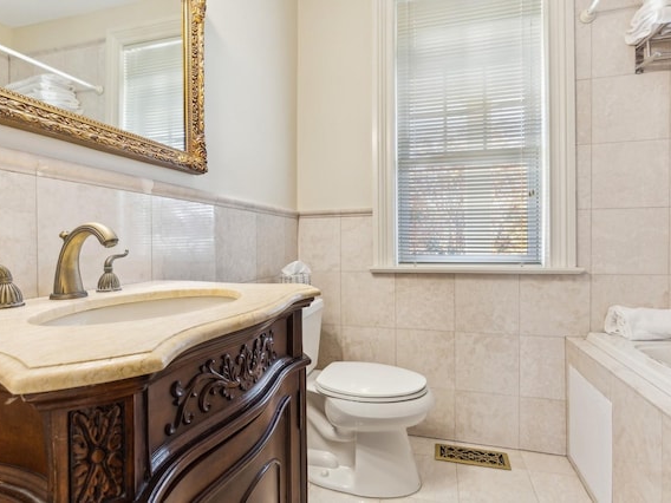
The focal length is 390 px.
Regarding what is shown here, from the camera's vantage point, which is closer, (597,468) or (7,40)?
(7,40)

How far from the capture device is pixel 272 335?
2.44 ft

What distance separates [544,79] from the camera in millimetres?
1785

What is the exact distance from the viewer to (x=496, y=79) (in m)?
1.86

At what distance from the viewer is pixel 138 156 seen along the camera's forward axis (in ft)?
3.59

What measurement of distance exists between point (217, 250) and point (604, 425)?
153 centimetres

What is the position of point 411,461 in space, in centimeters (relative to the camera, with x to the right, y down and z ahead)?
(31, 84, 155)

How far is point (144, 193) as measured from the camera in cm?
112

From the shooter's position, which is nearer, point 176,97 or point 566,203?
point 176,97

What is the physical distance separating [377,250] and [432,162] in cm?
53

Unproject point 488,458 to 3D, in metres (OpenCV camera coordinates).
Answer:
(0.70, 0.94, 1.74)

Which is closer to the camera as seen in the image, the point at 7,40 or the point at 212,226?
the point at 7,40

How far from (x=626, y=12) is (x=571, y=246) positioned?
107cm

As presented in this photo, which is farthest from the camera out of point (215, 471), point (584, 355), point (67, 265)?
point (584, 355)

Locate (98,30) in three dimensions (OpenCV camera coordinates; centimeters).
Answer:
(-61, -57, 100)

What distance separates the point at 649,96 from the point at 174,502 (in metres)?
2.20

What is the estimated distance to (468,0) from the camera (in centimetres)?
188

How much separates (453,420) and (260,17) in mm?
2127

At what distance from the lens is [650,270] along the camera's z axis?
65.8 inches

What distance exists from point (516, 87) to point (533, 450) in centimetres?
172

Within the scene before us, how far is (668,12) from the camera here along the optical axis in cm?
151

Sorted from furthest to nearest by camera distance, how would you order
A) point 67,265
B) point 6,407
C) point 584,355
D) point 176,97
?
point 584,355 → point 176,97 → point 67,265 → point 6,407

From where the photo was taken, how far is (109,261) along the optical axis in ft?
2.95
